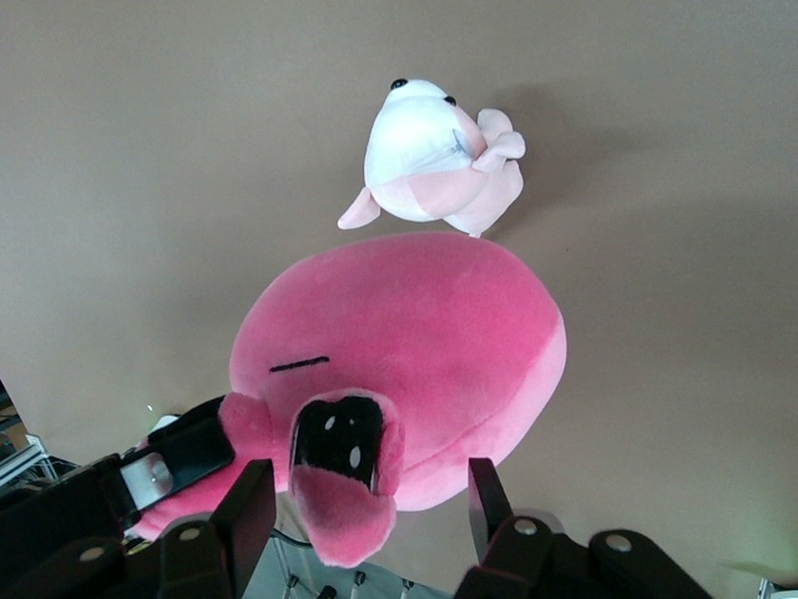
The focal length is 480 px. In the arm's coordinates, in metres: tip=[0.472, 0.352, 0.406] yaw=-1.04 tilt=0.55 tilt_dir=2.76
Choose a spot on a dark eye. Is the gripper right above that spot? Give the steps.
Dark eye: at (339, 447)
Going straight down, the gripper lands at: (370, 477)
Offset right in the image ≈ -0.011 m
Offset up in the image ≈ 0.010 m
Image right, in the arm's axes = (cos(yaw), sin(yaw)) = (cos(-1.04), sin(-1.04)) = (0.506, -0.862)
Image up, in the arm's axes = (-sin(yaw), cos(yaw)) = (0.862, 0.506)
Move = offset right × image right + offset up × image up = -0.011 × (0.506, -0.862) + 0.010 × (0.862, 0.506) = (0.003, 0.015) m
Target = tip + move = (0.472, 0.352) + (0.003, 0.015) = (0.475, 0.367) m
Distance to move = √(0.003² + 0.015²) = 0.015 m
Lined up (within 0.02 m)? 0.015 < 0.02, so yes
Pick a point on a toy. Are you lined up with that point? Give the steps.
Toy: at (437, 325)
Going straight down, the gripper lands at: (370, 477)
Offset right in the image ≈ 0.004 m
Offset up in the image ≈ 0.035 m
Image right, in the arm's axes = (cos(yaw), sin(yaw)) = (cos(-1.04), sin(-1.04)) = (0.506, -0.862)
Image up, in the arm's axes = (-sin(yaw), cos(yaw)) = (0.862, 0.506)
Move = offset right × image right + offset up × image up = 0.004 × (0.506, -0.862) + 0.035 × (0.862, 0.506) = (0.032, 0.014) m
Target = tip + move = (0.472, 0.352) + (0.032, 0.014) = (0.504, 0.366) m
Distance to move = √(0.032² + 0.014²) = 0.035 m
Lined up (within 0.02 m)? 0.035 ≥ 0.02, so no
